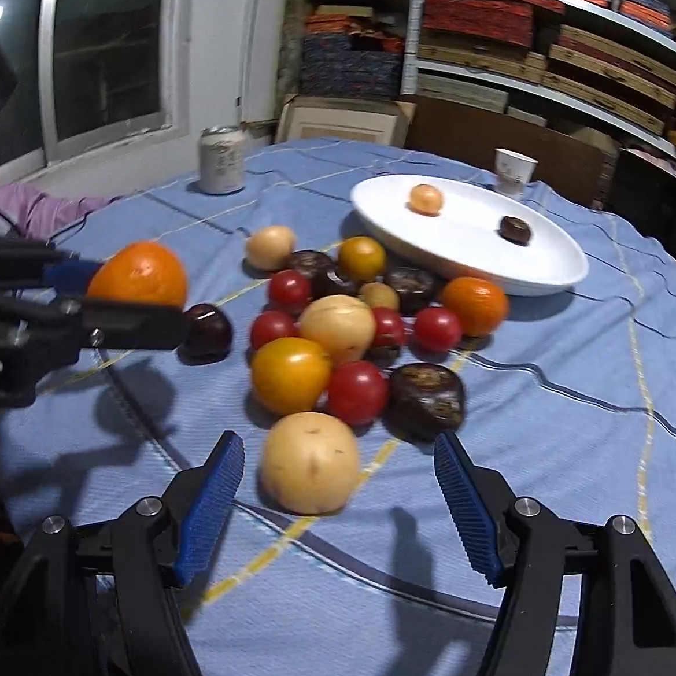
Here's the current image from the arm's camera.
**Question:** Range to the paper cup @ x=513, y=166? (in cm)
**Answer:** 50.4 cm

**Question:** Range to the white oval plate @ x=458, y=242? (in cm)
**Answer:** 34.1 cm

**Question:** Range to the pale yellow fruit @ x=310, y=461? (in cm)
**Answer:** 12.7 cm

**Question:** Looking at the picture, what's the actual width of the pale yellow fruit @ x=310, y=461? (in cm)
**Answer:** 3.8 cm

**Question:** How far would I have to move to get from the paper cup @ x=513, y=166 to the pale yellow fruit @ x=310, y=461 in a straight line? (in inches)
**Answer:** 23.6 in

